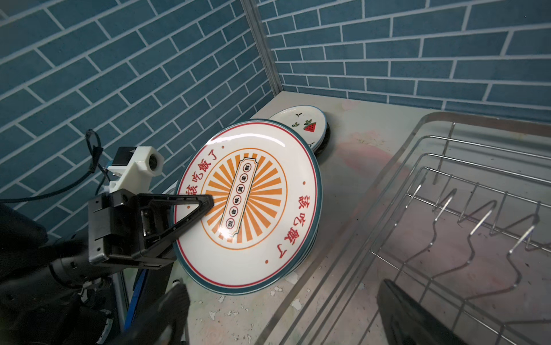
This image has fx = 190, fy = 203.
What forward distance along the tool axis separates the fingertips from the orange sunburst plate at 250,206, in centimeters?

12.0 centimeters.

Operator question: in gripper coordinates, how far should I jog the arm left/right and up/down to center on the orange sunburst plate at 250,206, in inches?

1.2 inches left, then 1.3 inches down.

